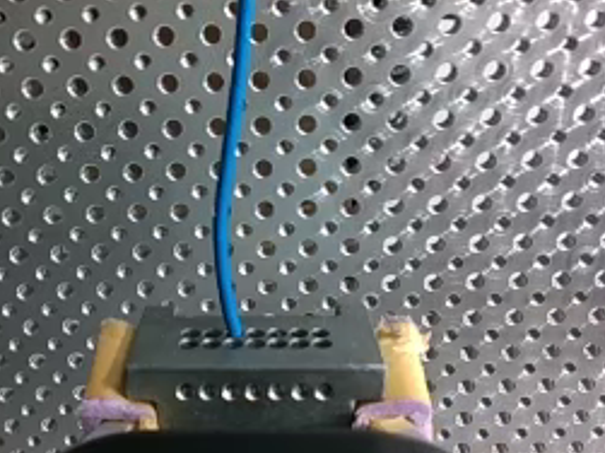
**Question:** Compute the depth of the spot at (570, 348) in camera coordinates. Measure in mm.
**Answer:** Its depth is about 369 mm.

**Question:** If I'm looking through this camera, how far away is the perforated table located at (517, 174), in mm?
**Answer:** About 334 mm.

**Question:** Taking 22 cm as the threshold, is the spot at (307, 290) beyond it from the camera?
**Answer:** yep

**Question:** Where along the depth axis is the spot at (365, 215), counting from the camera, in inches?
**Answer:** Estimated at 13.3 in.

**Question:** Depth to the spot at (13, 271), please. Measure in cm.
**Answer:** 34.5 cm from the camera.

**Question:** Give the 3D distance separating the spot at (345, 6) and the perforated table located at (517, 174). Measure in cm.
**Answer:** It comes to 10.7 cm.

